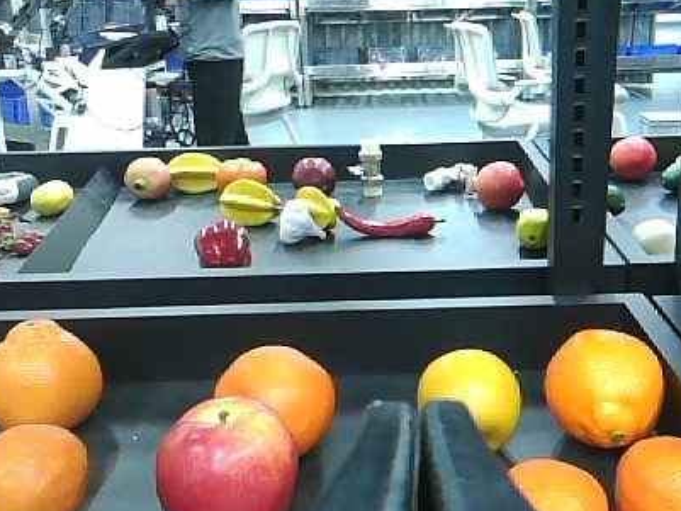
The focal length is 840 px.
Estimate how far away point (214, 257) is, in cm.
107.9
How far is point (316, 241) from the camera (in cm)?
113.3
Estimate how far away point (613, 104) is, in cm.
73.6
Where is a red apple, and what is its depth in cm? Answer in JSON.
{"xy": [225, 467], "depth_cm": 54.7}
